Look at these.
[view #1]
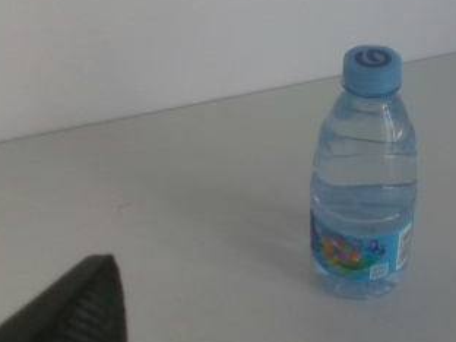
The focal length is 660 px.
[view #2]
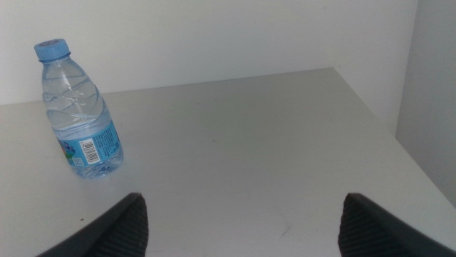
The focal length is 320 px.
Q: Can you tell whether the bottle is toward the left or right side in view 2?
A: left
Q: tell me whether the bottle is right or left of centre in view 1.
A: right
